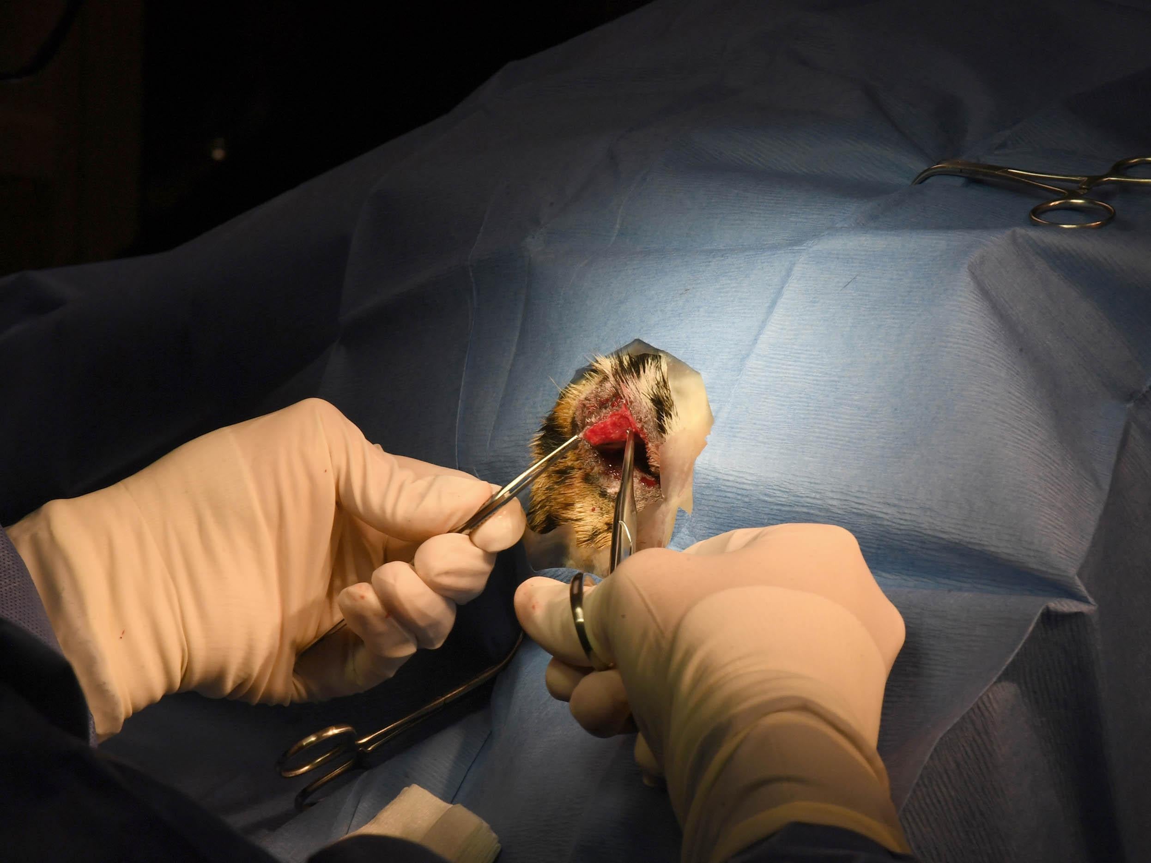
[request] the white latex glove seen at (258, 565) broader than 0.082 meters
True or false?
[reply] True
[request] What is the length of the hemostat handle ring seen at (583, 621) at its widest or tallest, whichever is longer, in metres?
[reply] 0.033 meters
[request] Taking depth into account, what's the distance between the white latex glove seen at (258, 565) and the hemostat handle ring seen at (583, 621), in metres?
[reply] 0.145 meters
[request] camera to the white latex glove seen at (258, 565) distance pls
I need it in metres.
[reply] 0.512 meters
